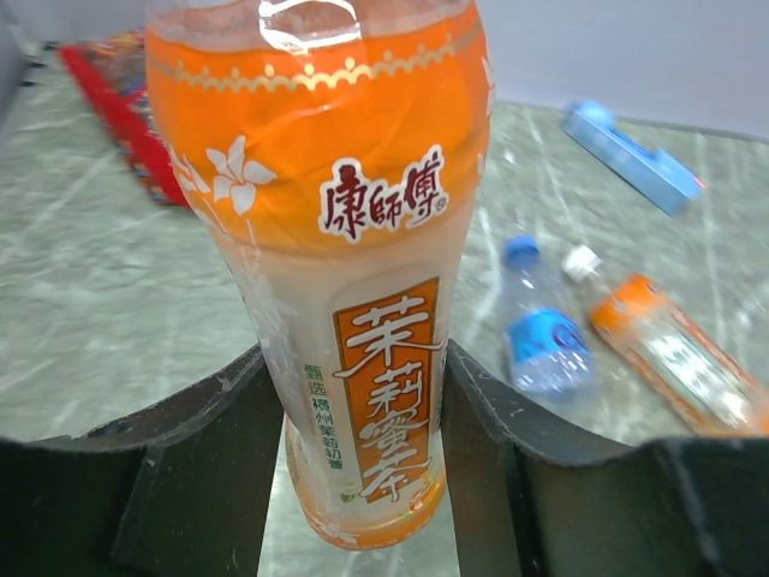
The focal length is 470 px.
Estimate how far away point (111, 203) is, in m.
0.423
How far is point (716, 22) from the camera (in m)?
0.499
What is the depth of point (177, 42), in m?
0.063
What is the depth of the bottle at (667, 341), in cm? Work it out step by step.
True size ≈ 5.9 cm
Endpoints: (639, 370), (690, 319)
Size in the image = √((690 − 639)² + (370 − 319)²) = 72 px
Distance = focal length × true size / size in the image = 470 × 5.9 / 72 = 38.5 cm
